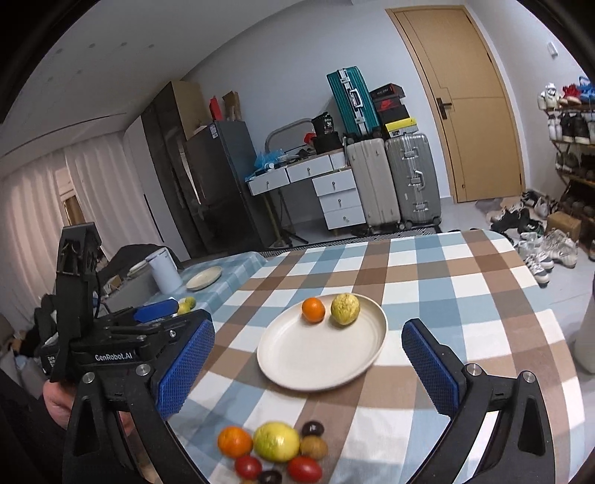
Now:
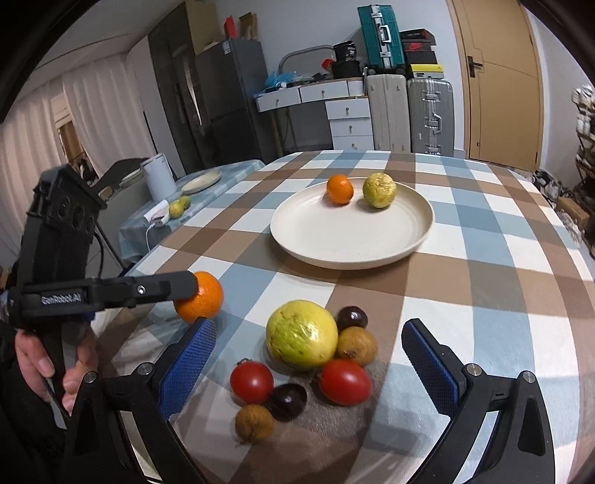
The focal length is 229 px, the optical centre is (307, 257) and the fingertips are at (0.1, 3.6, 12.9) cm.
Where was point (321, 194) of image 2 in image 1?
[298, 316]
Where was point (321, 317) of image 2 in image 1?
[285, 433]
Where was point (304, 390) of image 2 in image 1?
[280, 474]
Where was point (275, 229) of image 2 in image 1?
[261, 358]
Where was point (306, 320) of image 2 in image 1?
[274, 436]
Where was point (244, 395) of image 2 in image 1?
[243, 474]
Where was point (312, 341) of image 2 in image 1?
[279, 449]
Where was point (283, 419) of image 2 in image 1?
out of view
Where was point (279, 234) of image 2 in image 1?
[264, 363]
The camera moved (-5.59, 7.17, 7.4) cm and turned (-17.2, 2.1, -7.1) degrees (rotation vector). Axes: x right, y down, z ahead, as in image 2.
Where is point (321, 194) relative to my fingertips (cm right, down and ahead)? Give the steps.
In image 1: (298, 316)
Lens distortion: small
Corrected for the turn = (298, 316) rotated by (17.2, -2.1, 7.1) degrees = (287, 244)
Parallax in y = 244 - 194 = 50 px
Pixels from centre = 244 - 257 = -13 px
Depth = (focal length * move down - pixels from centre * move ahead) / parallax = (229 * 7.17 - (-13) * 7.4) / 50 = (1641.93 - (-96.2)) / 50 = 1738.13 / 50 = 34.8 cm
Right of the camera: about 2.2 cm
Down from the camera: about -9.9 cm
Offset = (right, down, depth) - fingertips = (2.2, -9.9, 34.8) - (0.1, 3.6, 12.9) = (2.1, -13.5, 21.9) cm
Would the fingertips close on that exact spot? no
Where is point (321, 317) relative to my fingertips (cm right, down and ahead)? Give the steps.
In image 1: (285, 433)
Lens distortion: too large to triangulate
Depth by eye: about 14.2 cm
Right of the camera = (x - centre x) * depth / focal length = (321 - 307) * 14.2 / 229 = 0.9 cm
Down from the camera = (y - centre y) * depth / focal length = (317 - 257) * 14.2 / 229 = 3.7 cm
Offset = (right, down, depth) - fingertips = (0.9, 3.7, 14.2) - (0.1, 3.6, 12.9) = (0.8, 0.1, 1.3) cm
Would the fingertips close on that exact spot? maybe
